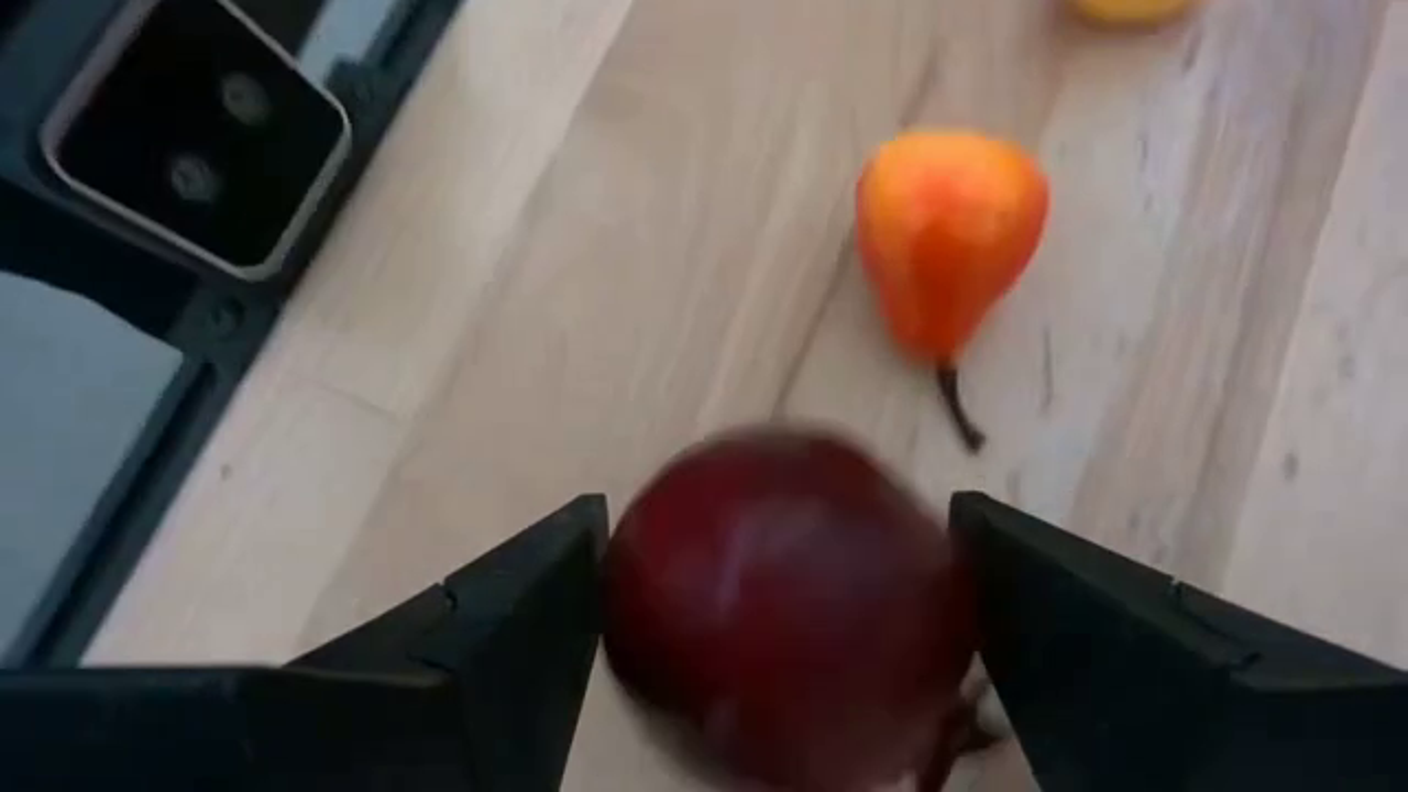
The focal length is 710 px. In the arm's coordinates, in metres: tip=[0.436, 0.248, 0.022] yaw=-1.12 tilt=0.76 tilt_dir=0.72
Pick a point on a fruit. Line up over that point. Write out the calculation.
Fruit: pixel (788, 630)
Going straight down, the gripper lands at: (776, 521)
Gap right in the image ≈ 0.006 m
Gap up in the image ≈ -0.018 m
Image right, in the arm's axes = (cos(yaw), sin(yaw)) = (cos(-1.12), sin(-1.12)) = (0.436, -0.900)
Image up, in the arm's axes = (-sin(yaw), cos(yaw)) = (0.900, 0.436)
Move = gap right × image right + gap up × image up = 0.006 × (0.436, -0.900) + (-0.018) × (0.900, 0.436) = (-0.014, -0.013) m
New position = tip + move = (0.436, 0.248) + (-0.014, -0.013) = (0.422, 0.235) m
Distance to move = √((-0.014)² + (-0.013)²) = 0.019 m
Lined up to begin with (within 0.02 m)? 0.019 < 0.02, so yes
